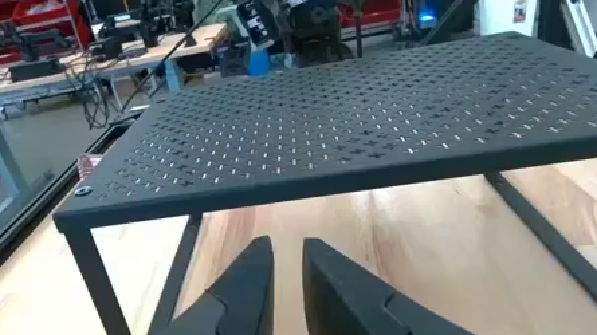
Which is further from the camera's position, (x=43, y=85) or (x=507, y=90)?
(x=43, y=85)

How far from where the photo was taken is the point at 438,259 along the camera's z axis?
14.01 inches

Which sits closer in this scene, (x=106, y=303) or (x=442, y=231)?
(x=106, y=303)

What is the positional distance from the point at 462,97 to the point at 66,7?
5.374 m

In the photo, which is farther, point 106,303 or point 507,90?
point 507,90

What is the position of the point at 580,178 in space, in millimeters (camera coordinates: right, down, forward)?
(255, 11, 423)

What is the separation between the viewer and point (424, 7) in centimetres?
449.8

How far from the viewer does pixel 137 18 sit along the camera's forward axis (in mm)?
2347

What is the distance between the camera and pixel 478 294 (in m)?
0.317

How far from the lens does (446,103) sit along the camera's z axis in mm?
272

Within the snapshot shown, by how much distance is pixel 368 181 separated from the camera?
0.697ft

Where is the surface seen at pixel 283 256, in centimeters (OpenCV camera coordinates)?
(-1.4, 7.9, 38.1)

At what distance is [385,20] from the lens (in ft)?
15.903

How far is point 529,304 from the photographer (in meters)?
0.301

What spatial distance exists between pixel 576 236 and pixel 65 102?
209.52 inches

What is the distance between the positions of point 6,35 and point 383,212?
8.862ft

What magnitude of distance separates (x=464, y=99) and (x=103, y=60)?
86.02 inches

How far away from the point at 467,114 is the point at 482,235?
0.160 meters

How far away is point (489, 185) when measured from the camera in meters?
0.438

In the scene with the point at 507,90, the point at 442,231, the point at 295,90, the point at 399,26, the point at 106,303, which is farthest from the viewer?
the point at 399,26

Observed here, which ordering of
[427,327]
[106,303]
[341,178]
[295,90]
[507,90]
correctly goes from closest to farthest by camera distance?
[427,327] < [341,178] < [106,303] < [507,90] < [295,90]

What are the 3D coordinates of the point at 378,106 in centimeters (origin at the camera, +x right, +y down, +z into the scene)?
(5.1, -3.9, 28.8)

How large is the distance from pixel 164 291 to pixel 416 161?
0.808 feet
